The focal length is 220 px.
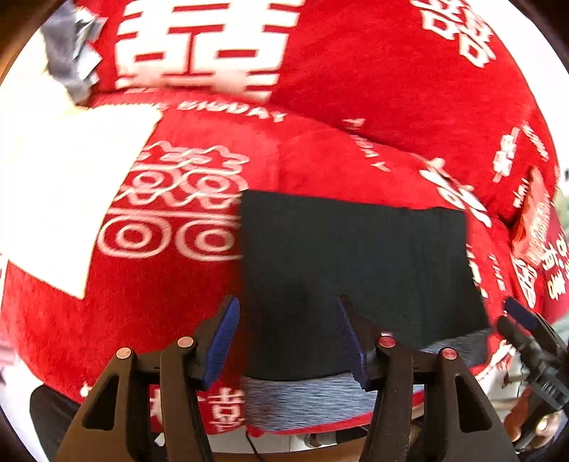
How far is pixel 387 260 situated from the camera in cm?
19.0

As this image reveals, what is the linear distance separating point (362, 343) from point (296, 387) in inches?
3.15

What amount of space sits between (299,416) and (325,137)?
42.8cm

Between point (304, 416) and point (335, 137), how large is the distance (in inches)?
17.44

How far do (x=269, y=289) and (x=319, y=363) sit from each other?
0.221ft

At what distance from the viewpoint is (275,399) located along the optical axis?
121 millimetres

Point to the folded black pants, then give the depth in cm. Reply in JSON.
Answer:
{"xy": [356, 270], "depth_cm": 18.2}

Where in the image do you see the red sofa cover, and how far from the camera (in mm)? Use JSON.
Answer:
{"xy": [177, 305], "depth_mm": 175}

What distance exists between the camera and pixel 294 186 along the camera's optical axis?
0.304 meters

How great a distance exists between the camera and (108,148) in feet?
0.668

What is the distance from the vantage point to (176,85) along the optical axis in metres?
0.322

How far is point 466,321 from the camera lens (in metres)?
0.172

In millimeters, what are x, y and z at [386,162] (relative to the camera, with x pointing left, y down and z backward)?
(-207, -166, -403)

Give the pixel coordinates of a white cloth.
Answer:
[68, 198]

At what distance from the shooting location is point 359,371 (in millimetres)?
70

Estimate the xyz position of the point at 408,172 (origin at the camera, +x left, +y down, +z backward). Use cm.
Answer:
(-26.8, -15.2, -41.3)

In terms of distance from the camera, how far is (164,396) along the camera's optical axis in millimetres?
46

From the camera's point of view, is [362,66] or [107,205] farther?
[362,66]

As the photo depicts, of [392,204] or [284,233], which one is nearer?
[284,233]

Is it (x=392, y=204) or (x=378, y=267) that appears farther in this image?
(x=392, y=204)
